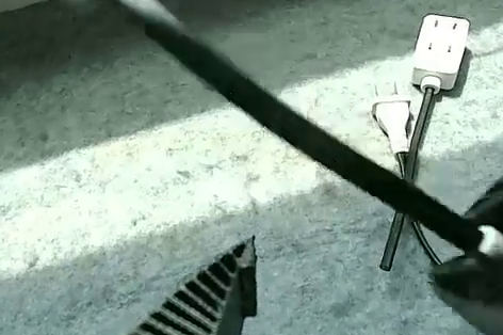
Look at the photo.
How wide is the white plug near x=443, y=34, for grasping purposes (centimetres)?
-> 2.9 cm
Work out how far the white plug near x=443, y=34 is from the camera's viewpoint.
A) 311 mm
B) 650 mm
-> A
